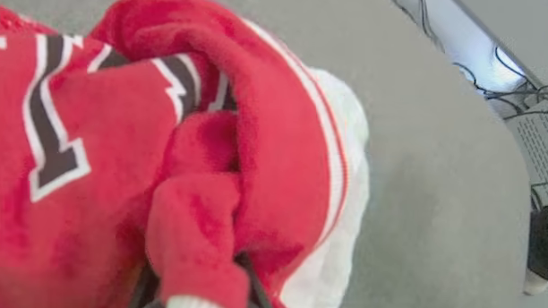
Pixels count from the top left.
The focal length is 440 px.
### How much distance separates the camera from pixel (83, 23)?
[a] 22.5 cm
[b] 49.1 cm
[a]

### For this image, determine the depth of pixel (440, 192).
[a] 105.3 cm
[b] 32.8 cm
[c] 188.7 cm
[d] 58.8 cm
[b]

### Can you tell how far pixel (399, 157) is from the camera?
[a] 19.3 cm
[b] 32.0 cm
[b]

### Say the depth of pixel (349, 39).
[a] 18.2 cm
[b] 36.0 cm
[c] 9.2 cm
[b]

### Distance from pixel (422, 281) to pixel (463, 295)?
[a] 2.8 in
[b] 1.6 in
[b]

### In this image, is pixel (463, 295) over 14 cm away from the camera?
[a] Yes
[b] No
[a]

